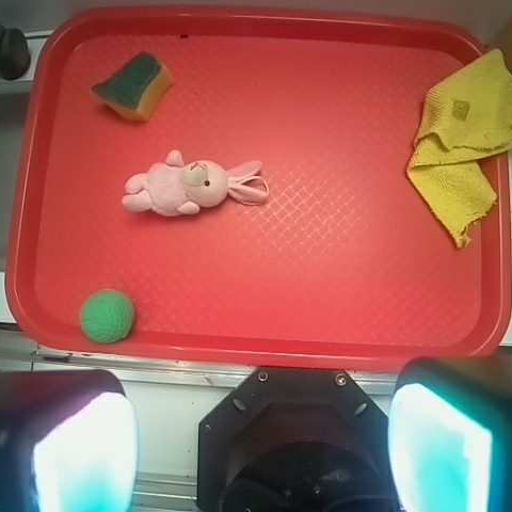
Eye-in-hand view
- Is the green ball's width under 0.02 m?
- No.
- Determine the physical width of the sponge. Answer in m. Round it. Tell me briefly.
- Around 0.06 m, I'd say.
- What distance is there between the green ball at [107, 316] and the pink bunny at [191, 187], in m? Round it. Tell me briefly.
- They're about 0.11 m apart.
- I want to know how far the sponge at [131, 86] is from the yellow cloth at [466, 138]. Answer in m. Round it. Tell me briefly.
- I get 0.29 m.
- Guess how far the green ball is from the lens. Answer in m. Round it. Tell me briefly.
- Close to 0.26 m.
